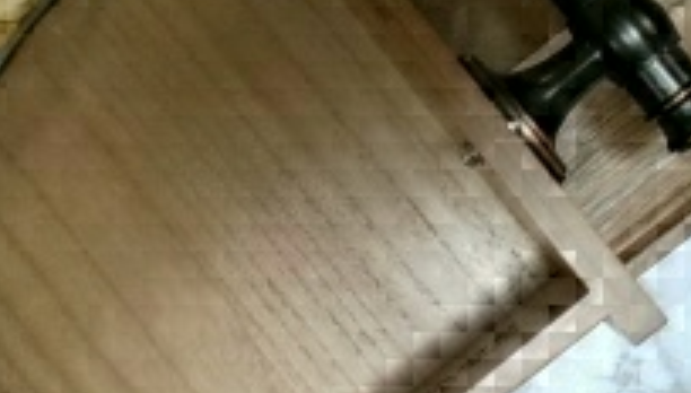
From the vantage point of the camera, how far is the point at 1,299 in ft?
1.303

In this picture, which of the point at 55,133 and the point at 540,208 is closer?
the point at 540,208

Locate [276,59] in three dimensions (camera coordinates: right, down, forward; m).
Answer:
(-0.026, -0.051, 0.389)

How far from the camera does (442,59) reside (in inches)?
11.82

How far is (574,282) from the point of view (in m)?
0.326

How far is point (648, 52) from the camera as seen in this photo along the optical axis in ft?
1.057

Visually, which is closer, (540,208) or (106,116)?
(540,208)

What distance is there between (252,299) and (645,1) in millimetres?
175

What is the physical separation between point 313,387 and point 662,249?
5.53 inches

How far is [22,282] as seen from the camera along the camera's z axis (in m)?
0.396

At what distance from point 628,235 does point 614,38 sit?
10.0cm

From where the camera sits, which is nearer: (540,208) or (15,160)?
(540,208)

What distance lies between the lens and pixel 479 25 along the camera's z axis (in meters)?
0.397

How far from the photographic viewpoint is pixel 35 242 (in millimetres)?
396

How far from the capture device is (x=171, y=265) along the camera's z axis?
391mm

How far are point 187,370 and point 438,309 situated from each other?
0.095m

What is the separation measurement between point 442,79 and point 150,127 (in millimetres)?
136

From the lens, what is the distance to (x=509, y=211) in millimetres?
382

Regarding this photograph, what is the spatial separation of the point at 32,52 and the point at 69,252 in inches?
3.00

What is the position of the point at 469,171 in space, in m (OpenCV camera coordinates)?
(0.046, -0.009, 0.384)

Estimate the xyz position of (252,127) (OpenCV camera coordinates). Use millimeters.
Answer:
(-35, -26, 389)
